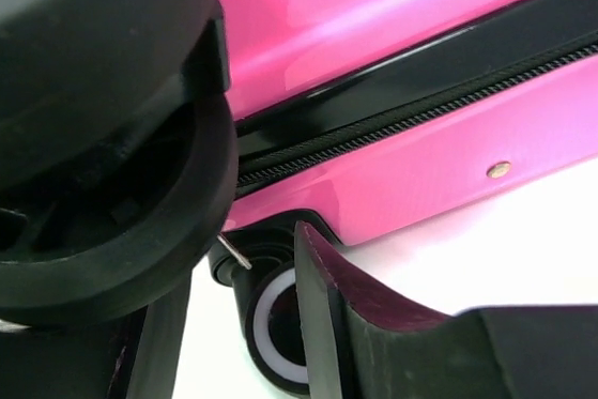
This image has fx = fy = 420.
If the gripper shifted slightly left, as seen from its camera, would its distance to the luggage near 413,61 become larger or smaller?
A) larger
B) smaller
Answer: A
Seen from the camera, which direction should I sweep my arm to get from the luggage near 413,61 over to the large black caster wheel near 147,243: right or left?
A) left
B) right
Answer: A
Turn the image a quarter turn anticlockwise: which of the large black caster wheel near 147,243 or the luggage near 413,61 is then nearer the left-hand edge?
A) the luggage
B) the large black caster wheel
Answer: A
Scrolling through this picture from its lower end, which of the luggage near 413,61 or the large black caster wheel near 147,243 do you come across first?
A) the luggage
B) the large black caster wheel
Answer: B
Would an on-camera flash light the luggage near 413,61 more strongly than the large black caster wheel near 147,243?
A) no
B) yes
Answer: A
